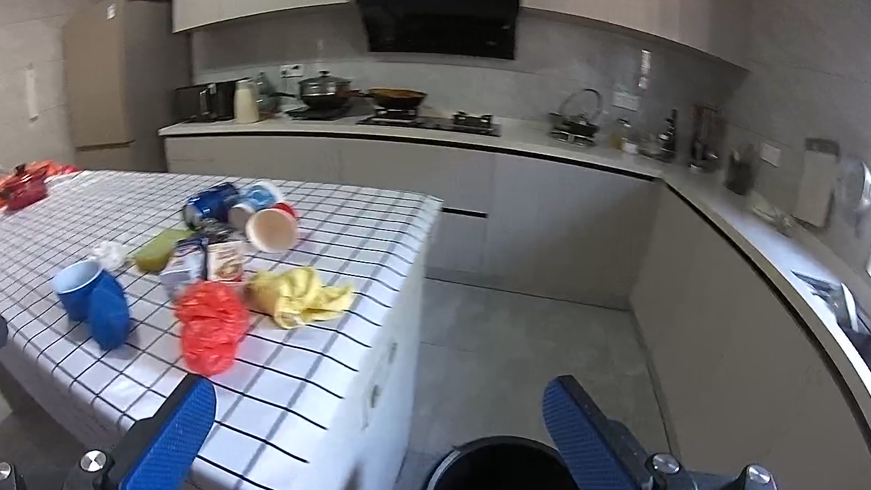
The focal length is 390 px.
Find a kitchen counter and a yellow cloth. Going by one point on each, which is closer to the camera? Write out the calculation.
Kitchen counter: at (566, 144), depth ≈ 173.2 cm
Yellow cloth: at (299, 297), depth ≈ 41.3 cm
Compare the depths: 41.3 < 173.2
Answer: yellow cloth
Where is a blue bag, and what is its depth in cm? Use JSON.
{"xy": [109, 314], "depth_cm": 35.4}
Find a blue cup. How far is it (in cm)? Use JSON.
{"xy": [79, 294], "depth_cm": 37.6}
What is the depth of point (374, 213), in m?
0.700
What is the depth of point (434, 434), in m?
1.253
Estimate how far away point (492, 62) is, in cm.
196.0
